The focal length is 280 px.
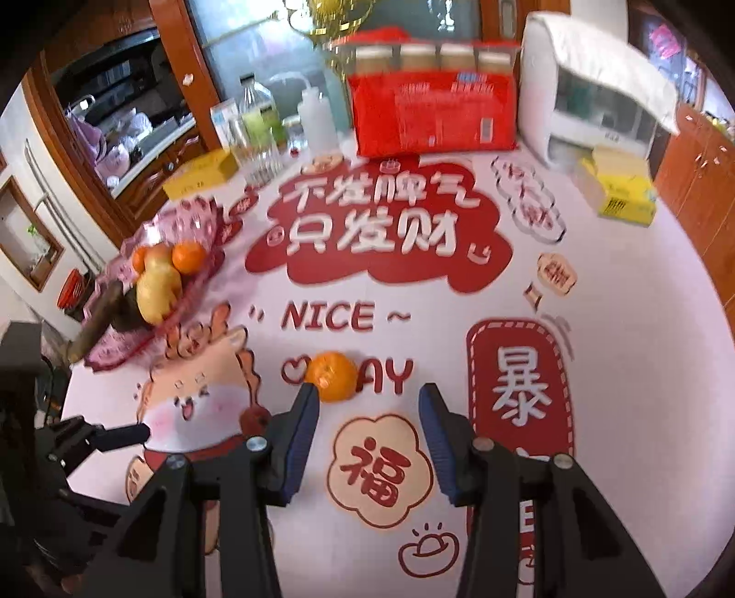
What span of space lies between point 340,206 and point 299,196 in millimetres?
81

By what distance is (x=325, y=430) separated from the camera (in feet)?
0.70

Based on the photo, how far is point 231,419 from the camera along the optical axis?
22.5 cm

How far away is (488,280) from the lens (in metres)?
0.27

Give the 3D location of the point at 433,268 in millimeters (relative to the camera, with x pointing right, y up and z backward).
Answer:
(68, 50, -282)

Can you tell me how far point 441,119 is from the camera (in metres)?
0.35

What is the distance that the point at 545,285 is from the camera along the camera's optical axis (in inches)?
9.91

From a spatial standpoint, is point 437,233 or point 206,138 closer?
point 437,233

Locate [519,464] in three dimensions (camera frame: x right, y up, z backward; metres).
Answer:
(0.046, -0.045, -0.068)

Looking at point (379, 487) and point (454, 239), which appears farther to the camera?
point (454, 239)

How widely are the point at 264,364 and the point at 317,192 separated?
27.3cm

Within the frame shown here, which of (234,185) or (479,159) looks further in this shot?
(234,185)

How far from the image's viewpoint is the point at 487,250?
28.6cm

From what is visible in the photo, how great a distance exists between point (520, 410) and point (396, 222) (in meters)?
0.25

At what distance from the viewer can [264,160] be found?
1.398 feet

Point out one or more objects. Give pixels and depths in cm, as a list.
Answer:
- pink fruit dish [183, 221]: 34.0 cm
- lone orange [331, 376]: 20.3 cm

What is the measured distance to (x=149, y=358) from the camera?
10.87 inches

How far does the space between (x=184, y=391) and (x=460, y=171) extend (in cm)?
47.2
